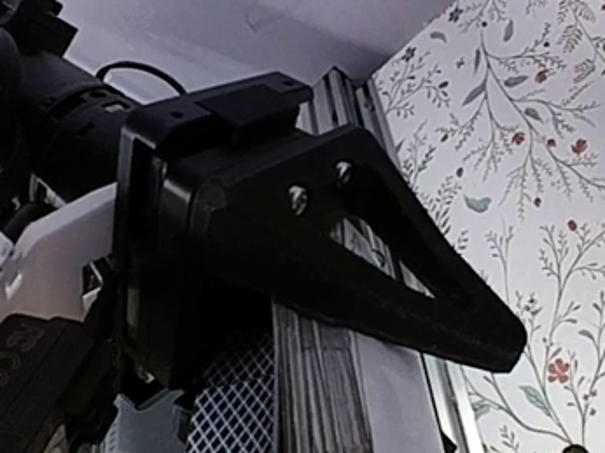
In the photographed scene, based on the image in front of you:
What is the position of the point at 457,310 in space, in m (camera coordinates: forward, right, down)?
(0.137, 0.036, 0.020)

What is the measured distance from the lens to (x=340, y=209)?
0.16 metres

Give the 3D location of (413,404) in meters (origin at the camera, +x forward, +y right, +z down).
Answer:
(0.122, 0.023, 0.038)

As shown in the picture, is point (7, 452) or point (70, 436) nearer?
point (7, 452)

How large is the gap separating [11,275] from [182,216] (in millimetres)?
41

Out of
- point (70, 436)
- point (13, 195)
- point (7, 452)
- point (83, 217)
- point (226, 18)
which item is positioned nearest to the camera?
point (7, 452)

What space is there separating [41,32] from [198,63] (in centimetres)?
47.4

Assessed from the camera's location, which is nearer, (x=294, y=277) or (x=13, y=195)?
(x=294, y=277)

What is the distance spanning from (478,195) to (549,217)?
0.235 ft

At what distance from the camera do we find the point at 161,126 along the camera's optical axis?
5.22 inches

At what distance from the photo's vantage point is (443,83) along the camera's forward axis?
0.53m

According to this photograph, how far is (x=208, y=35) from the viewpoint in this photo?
25.65 inches

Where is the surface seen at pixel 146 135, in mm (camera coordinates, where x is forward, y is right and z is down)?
(132, -36, -20)

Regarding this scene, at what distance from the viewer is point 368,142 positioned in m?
0.17

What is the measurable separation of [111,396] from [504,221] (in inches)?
13.45

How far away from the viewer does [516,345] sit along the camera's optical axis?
0.14 metres

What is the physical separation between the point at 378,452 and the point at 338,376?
20mm

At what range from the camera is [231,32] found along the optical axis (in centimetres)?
65.0

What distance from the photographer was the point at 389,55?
67.9 cm

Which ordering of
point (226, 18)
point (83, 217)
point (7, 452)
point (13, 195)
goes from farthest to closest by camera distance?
point (226, 18), point (13, 195), point (83, 217), point (7, 452)

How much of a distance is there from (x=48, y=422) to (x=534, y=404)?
0.31 metres

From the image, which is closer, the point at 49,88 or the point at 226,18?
the point at 49,88

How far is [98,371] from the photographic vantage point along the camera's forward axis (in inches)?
4.72
